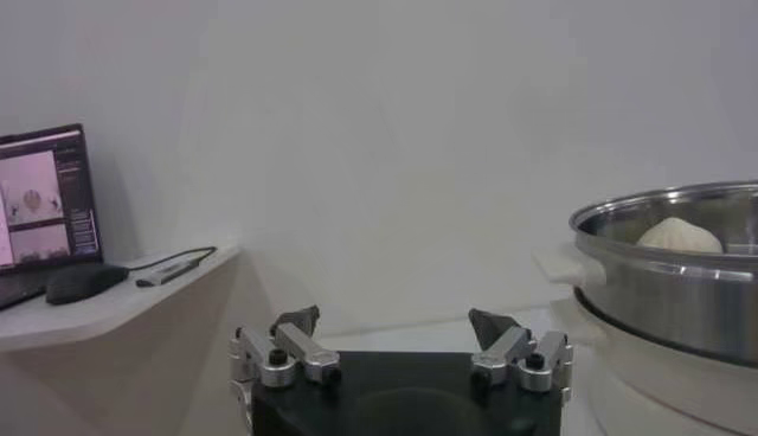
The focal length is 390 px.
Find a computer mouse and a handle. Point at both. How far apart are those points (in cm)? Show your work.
Computer mouse: pixel (83, 281), depth ≈ 51.0 cm
Handle: pixel (566, 267), depth ≈ 35.0 cm
Offset across the image ≈ 56.3 cm
Depth offset = 51.0 − 35.0 = 16.0 cm
Distance = √(offset across the image² + depth offset²) = √(56.3² + 16.0²) = 58.5 cm
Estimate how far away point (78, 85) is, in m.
0.725
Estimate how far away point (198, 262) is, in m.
0.591
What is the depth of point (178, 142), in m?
0.721
